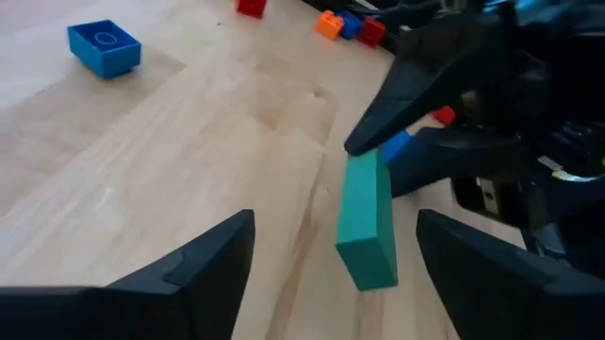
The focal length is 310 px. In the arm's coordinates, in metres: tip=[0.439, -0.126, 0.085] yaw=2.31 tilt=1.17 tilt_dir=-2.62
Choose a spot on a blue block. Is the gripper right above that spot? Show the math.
Blue block: pixel (104, 46)
Spot straight below the gripper: (333, 226)
Error right in the image: about -0.135 m
Error up in the image: about 0.147 m
Image right, in the arm's axes = (cos(yaw), sin(yaw)) = (cos(2.31), sin(2.31)) = (-0.674, 0.739)
Image up, in the arm's axes = (-sin(yaw), cos(yaw)) = (-0.739, -0.674)
Move = error right * image right + error up * image up = -0.135 * (-0.674, 0.739) + 0.147 * (-0.739, -0.674) = (-0.018, -0.199) m
Target = tip + move = (0.439, -0.126) + (-0.018, -0.199) = (0.421, -0.325) m
Distance to move = sqrt((-0.018)^2 + (-0.199)^2) = 0.200 m
Lined up (within 0.02 m)? 0.200 >= 0.02, so no
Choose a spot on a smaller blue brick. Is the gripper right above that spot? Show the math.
Smaller blue brick: pixel (354, 24)
Spot straight below the gripper: (333, 226)
Error right in the image: about 0.088 m
Error up in the image: about 0.399 m
Image right, in the arm's axes = (cos(yaw), sin(yaw)) = (cos(2.31), sin(2.31)) = (-0.674, 0.739)
Image up, in the arm's axes = (-sin(yaw), cos(yaw)) = (-0.739, -0.674)
Move = error right * image right + error up * image up = 0.088 * (-0.674, 0.739) + 0.399 * (-0.739, -0.674) = (-0.354, -0.204) m
Target = tip + move = (0.439, -0.126) + (-0.354, -0.204) = (0.085, -0.330) m
Distance to move = sqrt((-0.354)^2 + (-0.204)^2) = 0.409 m
Lined up (within 0.02 m)? 0.409 >= 0.02, so no
